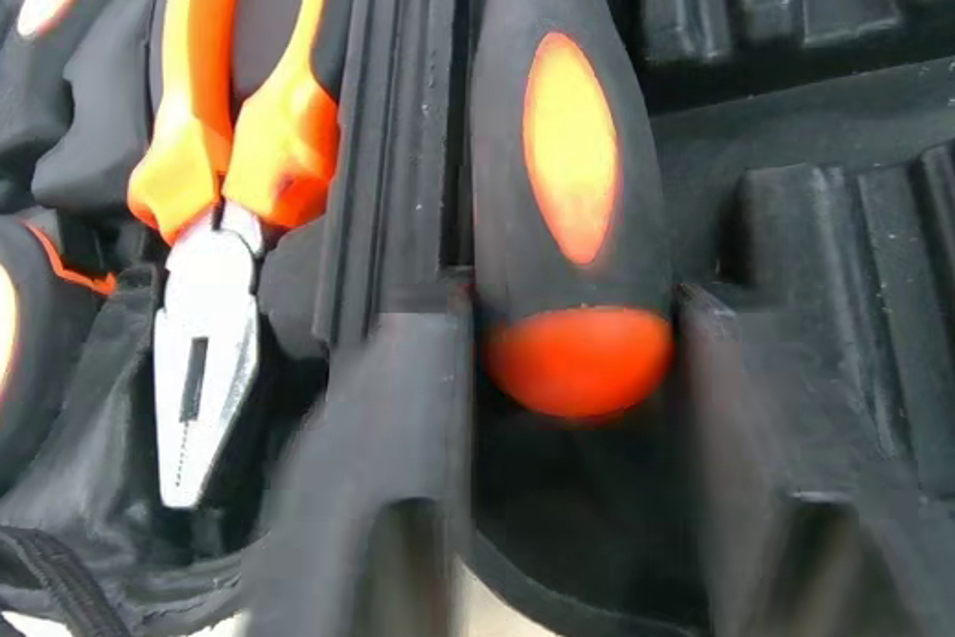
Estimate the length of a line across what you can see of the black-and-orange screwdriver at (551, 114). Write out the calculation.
True size ≈ 2.1 cm
Edge pixels: (472, 117), (645, 112)
Size in the image = sqrt((645 - 472)^2 + (117 - 112)^2) = 173 px
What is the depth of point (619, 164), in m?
0.080
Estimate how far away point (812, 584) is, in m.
0.056
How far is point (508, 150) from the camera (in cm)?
8.2
